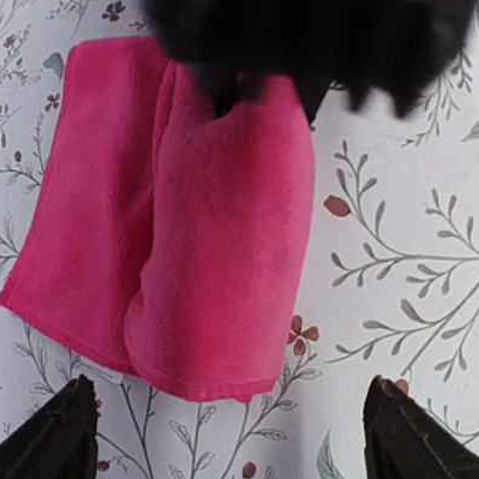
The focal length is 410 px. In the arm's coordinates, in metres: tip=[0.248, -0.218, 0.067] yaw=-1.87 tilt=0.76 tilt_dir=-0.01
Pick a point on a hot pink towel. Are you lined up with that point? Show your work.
Hot pink towel: pixel (159, 267)
Spot straight below the gripper: (252, 386)
Offset right in the picture ~ -0.026 m
Offset up in the picture ~ 0.038 m
Picture right, in the arm's axes = (cos(yaw), sin(yaw)) = (cos(-1.87), sin(-1.87)) = (-0.295, -0.956)
Picture up, in the arm's axes = (-sin(yaw), cos(yaw)) = (0.956, -0.295)
Move = offset right * picture right + offset up * picture up = -0.026 * (-0.295, -0.956) + 0.038 * (0.956, -0.295) = (0.044, 0.014) m
New position = tip + move = (0.248, -0.218) + (0.044, 0.014) = (0.292, -0.204) m
Length of the move = sqrt(0.044**2 + 0.014**2) = 0.046 m
Lined up (within 0.02 m)? 0.046 >= 0.02, so no
